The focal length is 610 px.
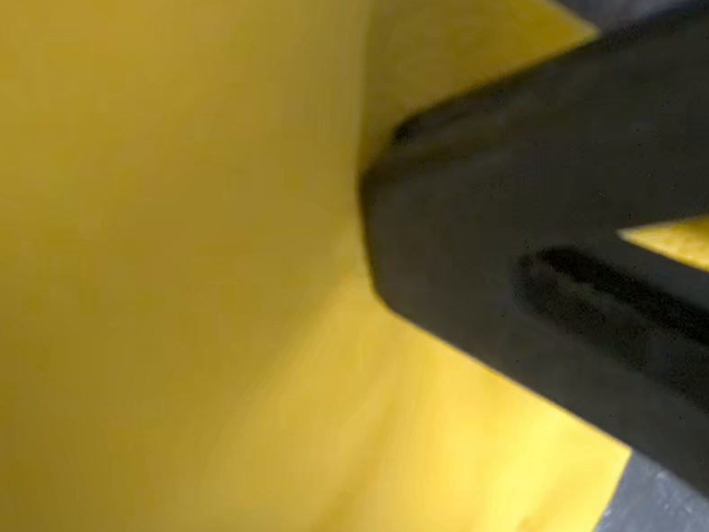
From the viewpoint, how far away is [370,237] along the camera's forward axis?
0.059 meters

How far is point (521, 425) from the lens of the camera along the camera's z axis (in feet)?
0.281

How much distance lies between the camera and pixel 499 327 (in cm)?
5.5

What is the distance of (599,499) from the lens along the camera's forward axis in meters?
0.104

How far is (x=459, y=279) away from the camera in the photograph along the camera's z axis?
0.055 m

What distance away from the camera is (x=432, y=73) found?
2.34 inches

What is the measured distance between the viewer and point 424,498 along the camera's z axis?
76mm

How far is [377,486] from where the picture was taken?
7.1 cm

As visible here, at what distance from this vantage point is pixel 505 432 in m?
0.084
